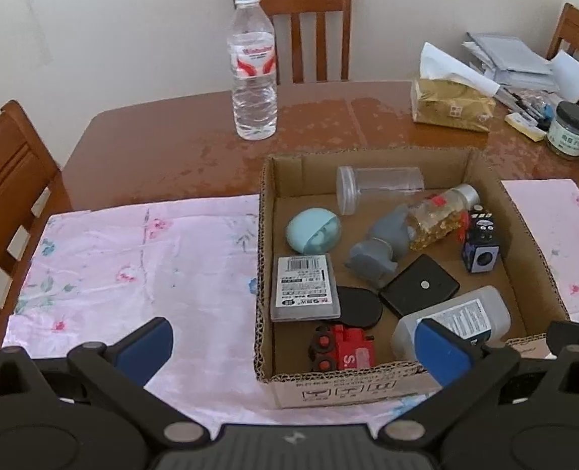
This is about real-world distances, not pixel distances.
The estimated distance from point (293, 97) to point (24, 180) is 0.471 m.
The depth of point (229, 94) is 0.639 m.
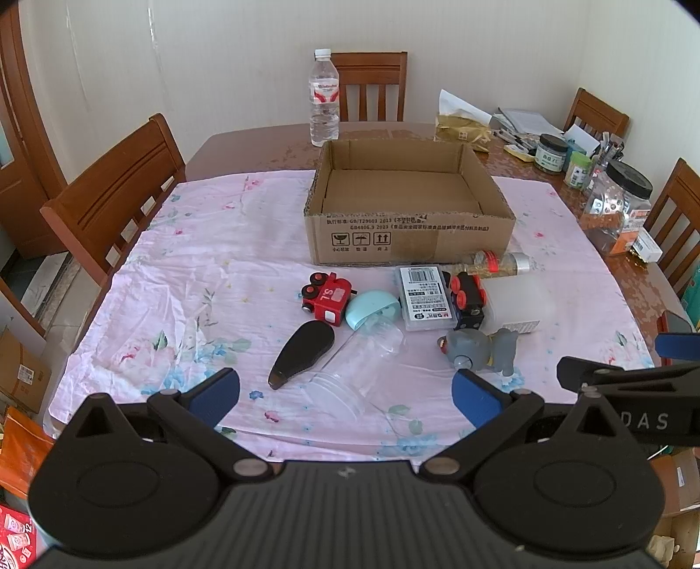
The estimated distance from point (167, 334) to point (476, 225) is 0.379 m.
The depth of point (185, 197) is 0.536 m.
